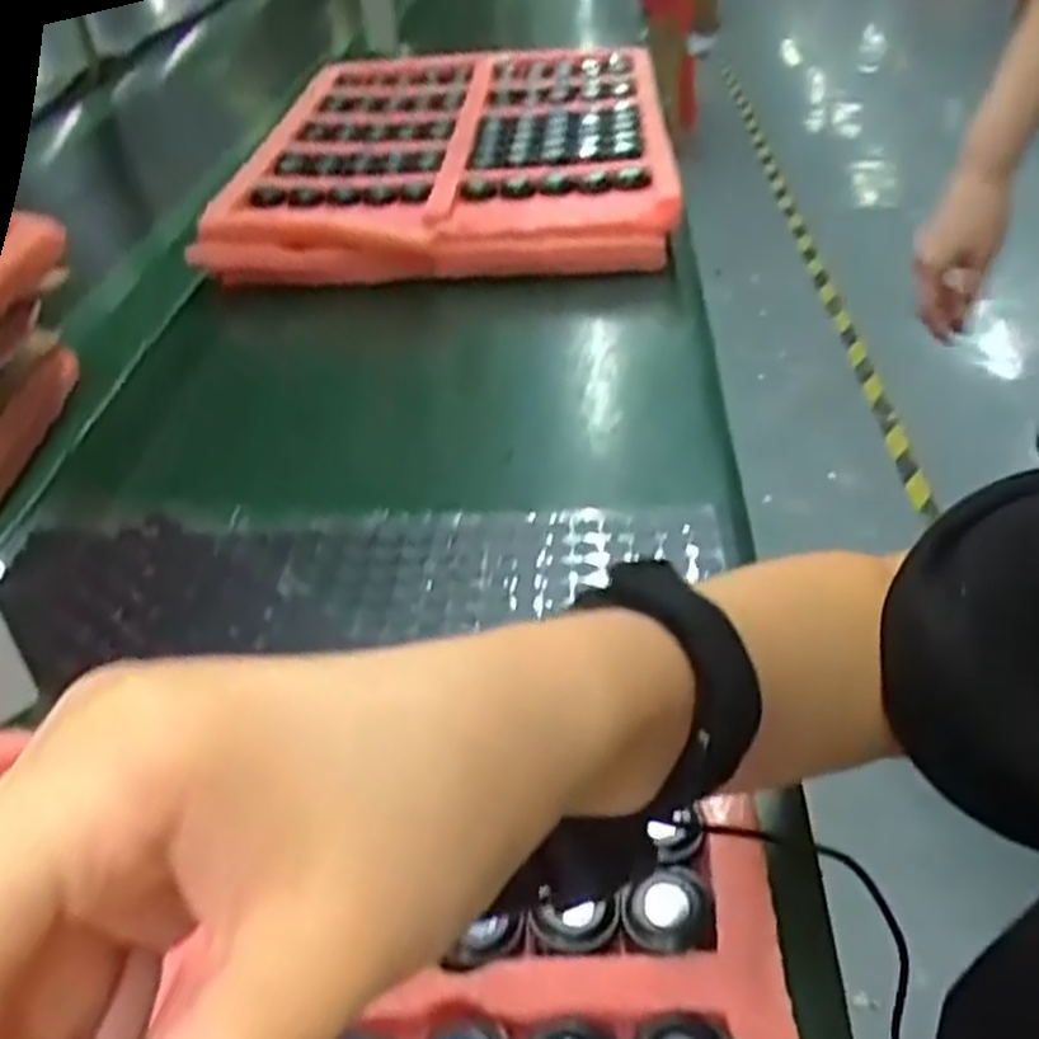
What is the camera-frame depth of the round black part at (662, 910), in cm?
30.6
